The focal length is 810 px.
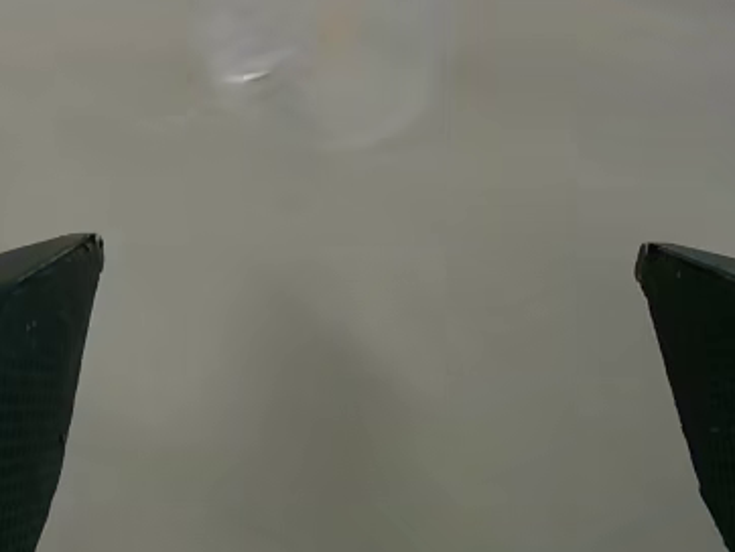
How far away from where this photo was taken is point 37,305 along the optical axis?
7.5 cm

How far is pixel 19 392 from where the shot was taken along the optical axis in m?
0.071

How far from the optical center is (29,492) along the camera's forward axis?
74 millimetres

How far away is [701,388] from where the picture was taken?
90 millimetres

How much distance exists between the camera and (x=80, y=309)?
8.8 cm

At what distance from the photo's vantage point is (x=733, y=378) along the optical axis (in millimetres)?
83
